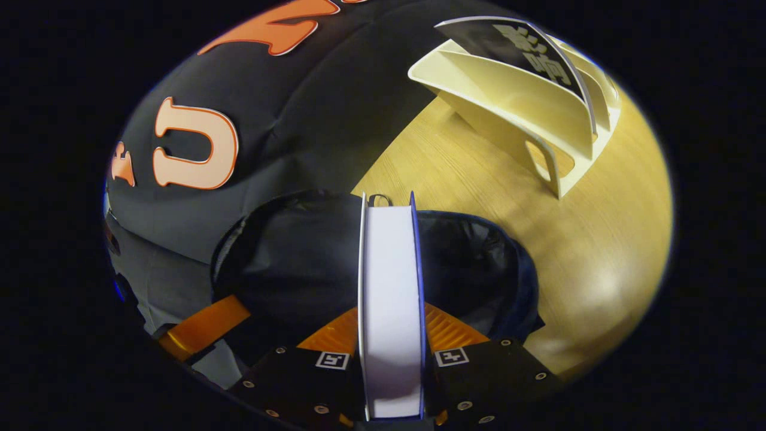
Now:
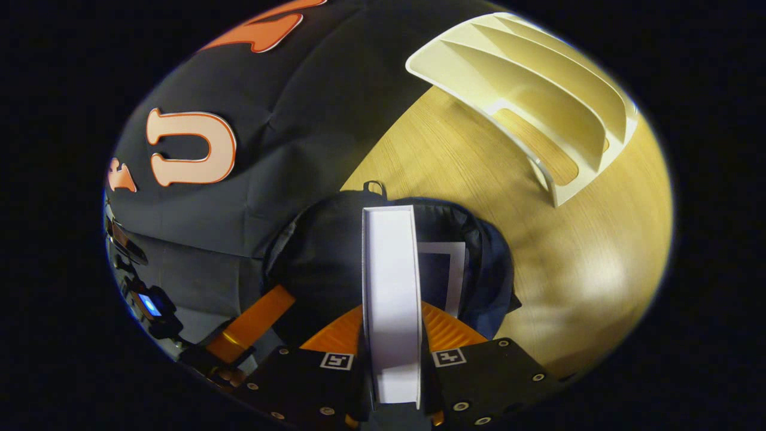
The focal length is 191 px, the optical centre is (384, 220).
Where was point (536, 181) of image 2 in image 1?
[537, 178]
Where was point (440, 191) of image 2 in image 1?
[445, 202]
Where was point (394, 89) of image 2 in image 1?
[396, 103]
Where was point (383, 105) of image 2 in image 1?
[384, 121]
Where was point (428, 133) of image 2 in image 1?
[428, 147]
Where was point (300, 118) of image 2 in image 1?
[304, 128]
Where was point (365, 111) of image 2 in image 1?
[367, 126]
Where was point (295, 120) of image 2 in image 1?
[299, 130]
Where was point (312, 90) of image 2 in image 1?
[318, 100]
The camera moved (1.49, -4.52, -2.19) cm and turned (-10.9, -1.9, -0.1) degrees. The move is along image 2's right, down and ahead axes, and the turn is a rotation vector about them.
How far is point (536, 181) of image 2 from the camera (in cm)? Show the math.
In image 1: (537, 178)
Lens distortion: too large to triangulate
Depth by eye: about 21.2 cm
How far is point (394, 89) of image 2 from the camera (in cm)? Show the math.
In image 1: (396, 103)
Lens distortion: too large to triangulate
Depth by eye: about 35.6 cm
